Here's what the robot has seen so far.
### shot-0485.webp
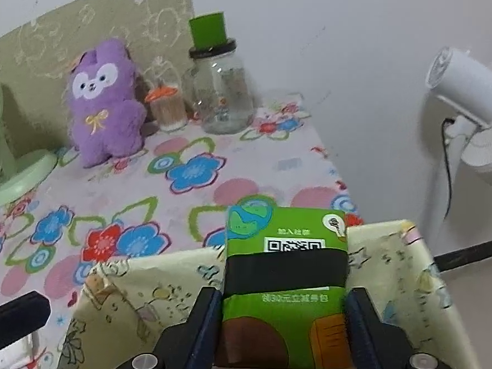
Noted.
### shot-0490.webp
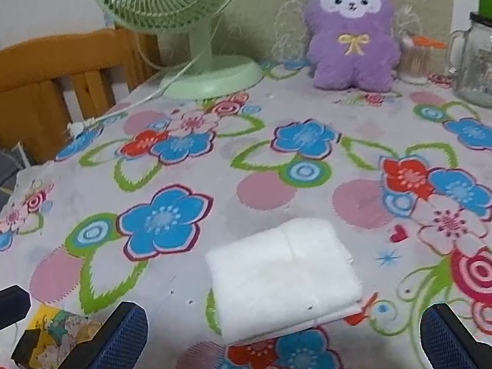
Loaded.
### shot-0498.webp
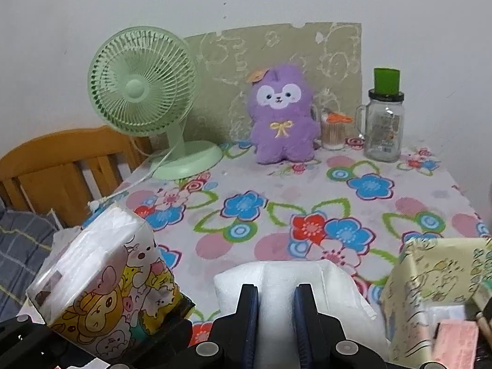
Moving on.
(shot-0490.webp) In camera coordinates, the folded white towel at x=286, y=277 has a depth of 20.3cm.
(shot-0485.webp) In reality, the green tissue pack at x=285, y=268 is 4.4cm wide.
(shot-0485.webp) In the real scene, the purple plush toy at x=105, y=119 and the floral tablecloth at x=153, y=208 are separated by 21.2cm, point to point.
